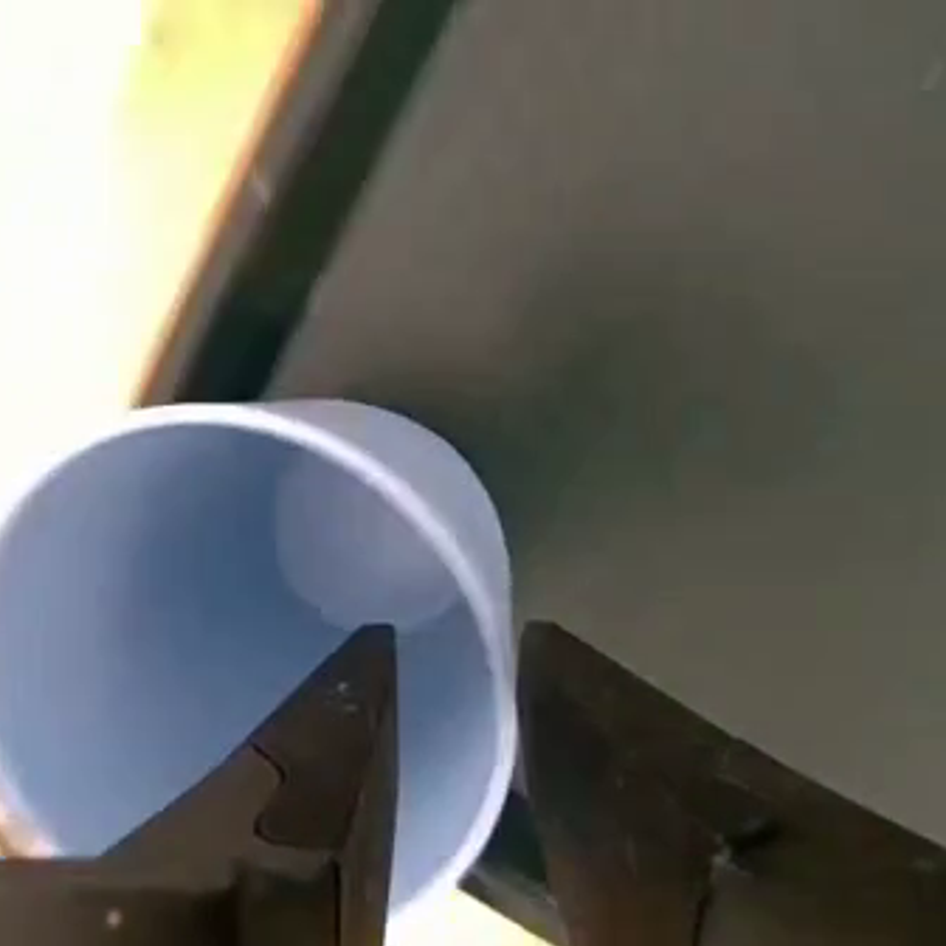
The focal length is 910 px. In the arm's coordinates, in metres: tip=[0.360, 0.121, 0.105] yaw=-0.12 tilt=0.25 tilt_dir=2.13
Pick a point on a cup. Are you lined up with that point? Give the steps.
Cup: at (243, 530)
Going straight down, the gripper lands at: (492, 523)
Offset right in the image: about -0.053 m
Offset up in the image: about 0.002 m
Image right, in the arm's axes = (cos(yaw), sin(yaw)) = (cos(-0.12), sin(-0.12)) = (0.993, -0.120)
Image up, in the arm's axes = (-sin(yaw), cos(yaw)) = (0.120, 0.993)
Move = offset right * image right + offset up * image up = -0.053 * (0.993, -0.120) + 0.002 * (0.120, 0.993) = (-0.052, 0.008) m
Goal = tip + move = (0.360, 0.121) + (-0.052, 0.008) = (0.308, 0.129) m
Length of the move = sqrt((-0.052)^2 + 0.008^2) = 0.053 m
Lined up (within 0.02 m)? 0.053 >= 0.02, so no
